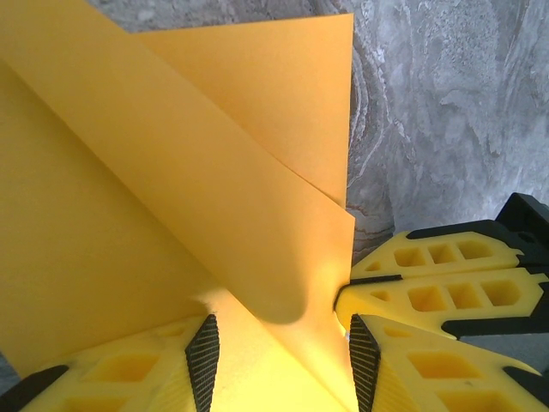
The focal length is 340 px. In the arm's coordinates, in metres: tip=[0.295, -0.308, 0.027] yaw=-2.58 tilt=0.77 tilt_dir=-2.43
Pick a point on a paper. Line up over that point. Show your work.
Paper: at (271, 238)
Spot straight below the gripper: (267, 322)
Error right in the picture ≈ 0.001 m
Error up in the picture ≈ 0.028 m
Picture right, in the arm's axes = (cos(yaw), sin(yaw)) = (cos(-2.58), sin(-2.58)) = (-0.846, -0.533)
Picture up, in the arm's axes = (-sin(yaw), cos(yaw)) = (0.533, -0.846)
Move = error right * picture right + error up * picture up = 0.001 * (-0.846, -0.533) + 0.028 * (0.533, -0.846) = (0.014, -0.024) m
New position = tip + move = (0.295, -0.308) + (0.014, -0.024) = (0.309, -0.332) m
Distance to move = sqrt(0.014^2 + (-0.024)^2) = 0.028 m
Already lined up (within 0.02 m)? 0.028 >= 0.02, so no
